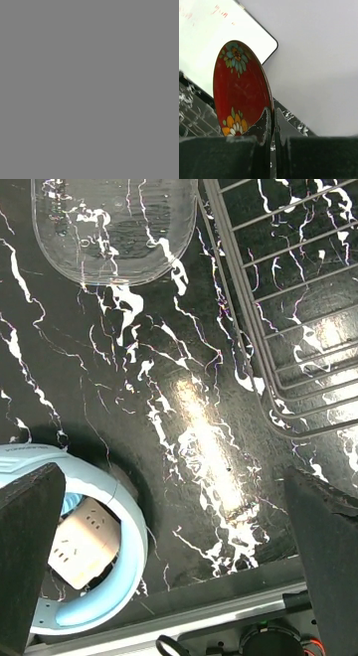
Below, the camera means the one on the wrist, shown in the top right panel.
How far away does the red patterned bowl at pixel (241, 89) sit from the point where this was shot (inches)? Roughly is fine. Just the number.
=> 8
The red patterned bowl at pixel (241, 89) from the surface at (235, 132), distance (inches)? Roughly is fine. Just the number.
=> 3
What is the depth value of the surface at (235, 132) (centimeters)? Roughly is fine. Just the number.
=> 21
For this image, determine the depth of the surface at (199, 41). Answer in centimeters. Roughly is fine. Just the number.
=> 46
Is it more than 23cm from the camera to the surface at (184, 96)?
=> Yes
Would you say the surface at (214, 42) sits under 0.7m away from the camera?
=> Yes
